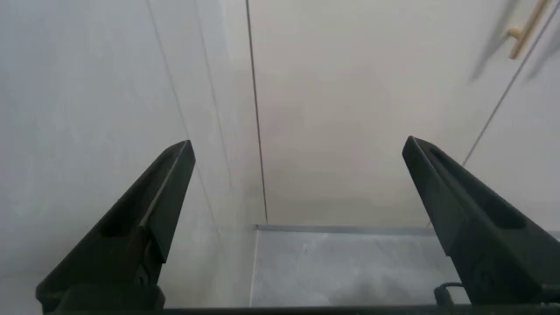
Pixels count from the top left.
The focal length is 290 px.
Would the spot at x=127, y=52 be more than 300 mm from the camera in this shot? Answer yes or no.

No.

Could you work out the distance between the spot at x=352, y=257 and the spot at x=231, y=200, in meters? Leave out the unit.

0.442

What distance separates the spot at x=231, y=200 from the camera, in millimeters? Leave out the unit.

446

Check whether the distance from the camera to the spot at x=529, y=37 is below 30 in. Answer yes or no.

Yes.

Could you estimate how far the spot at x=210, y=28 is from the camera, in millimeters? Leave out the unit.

313

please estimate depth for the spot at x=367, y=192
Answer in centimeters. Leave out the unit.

60.2

